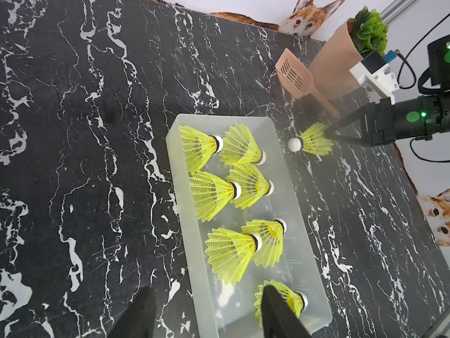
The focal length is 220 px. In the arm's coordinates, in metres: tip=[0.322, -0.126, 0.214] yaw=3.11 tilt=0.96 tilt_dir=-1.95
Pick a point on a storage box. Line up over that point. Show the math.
Storage box: pixel (243, 336)
Where the gripper would land: (134, 282)
Error right in the picture ≈ 0.148 m
Error up in the picture ≈ -0.061 m
Picture right, in the arm's axes = (cos(yaw), sin(yaw)) = (cos(3.11), sin(3.11)) = (-1.000, 0.032)
Picture up, in the arm's axes = (-sin(yaw), cos(yaw)) = (-0.032, -1.000)
Move = error right × picture right + error up × picture up = 0.148 × (-1.000, 0.032) + (-0.061) × (-0.032, -1.000) = (-0.146, 0.066) m
New position = tip + move = (0.322, -0.126) + (-0.146, 0.066) = (0.176, -0.060) m
Length of the move = √((-0.146)² + 0.066²) = 0.160 m
Lined up already (within 0.02 m)? 0.160 ≥ 0.02, so no
